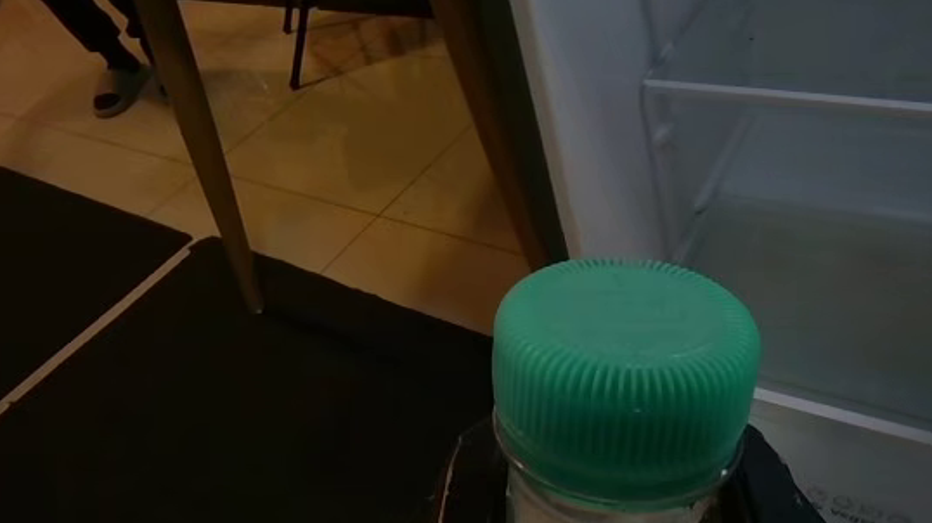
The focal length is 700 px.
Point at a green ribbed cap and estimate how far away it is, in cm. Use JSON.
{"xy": [624, 359], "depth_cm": 6.5}
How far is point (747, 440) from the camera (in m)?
0.077
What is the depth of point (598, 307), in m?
0.071
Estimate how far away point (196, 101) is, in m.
0.985
